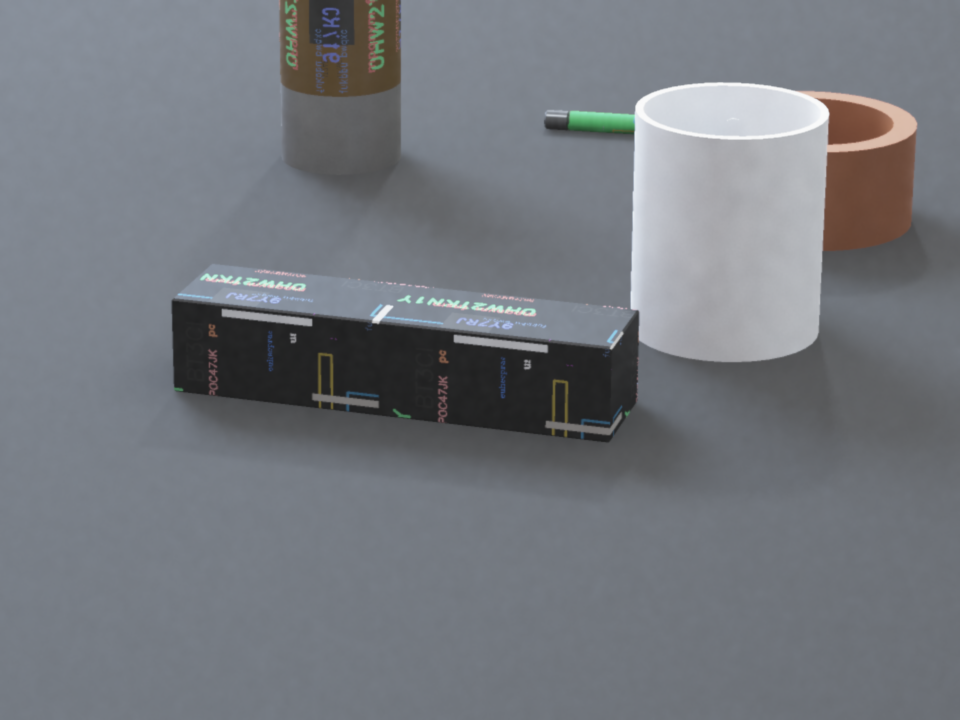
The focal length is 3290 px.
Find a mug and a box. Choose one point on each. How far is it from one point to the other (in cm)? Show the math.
Mug: at (728, 220), depth ≈ 136.8 cm
Box: at (407, 351), depth ≈ 131.7 cm
Gap in the image plane ≈ 14.3 cm
Depth gap = 136.8 - 131.7 = 5.1 cm
Distance = sqrt(gap in the image plane^2 + depth gap^2) = sqrt(14.3^2 + 5.1^2) = 15.2 cm
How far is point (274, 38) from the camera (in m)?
1.858
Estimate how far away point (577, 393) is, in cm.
130.2
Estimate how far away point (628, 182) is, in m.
1.618
